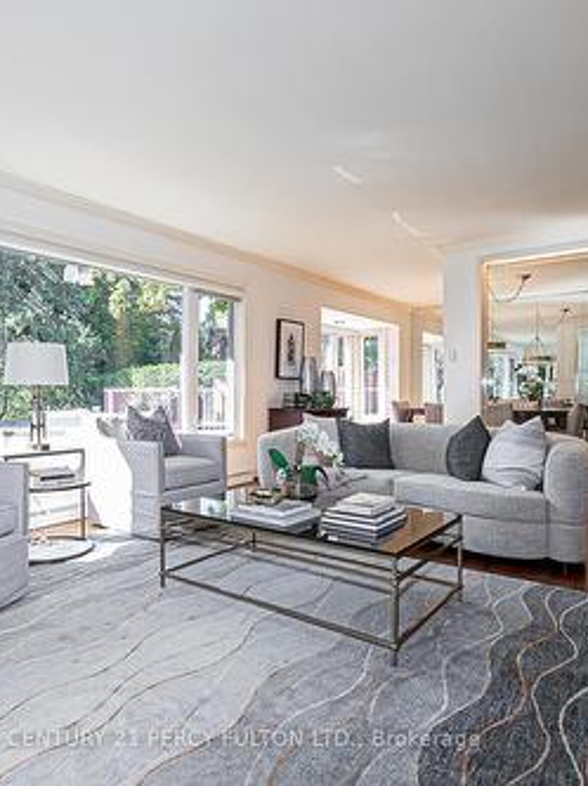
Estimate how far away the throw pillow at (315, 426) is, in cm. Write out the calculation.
Edge pixels: (299, 425), (338, 434)
Real span ≈ 31.8 cm
Span in the image = sqrt((338 - 299)^2 + (434 - 425)^2) = 40 px
Focal length ≈ 560 px
Distance from the camera = focal length * real span / span in the image = 560 * 31.8 / 40 = 445.2 cm
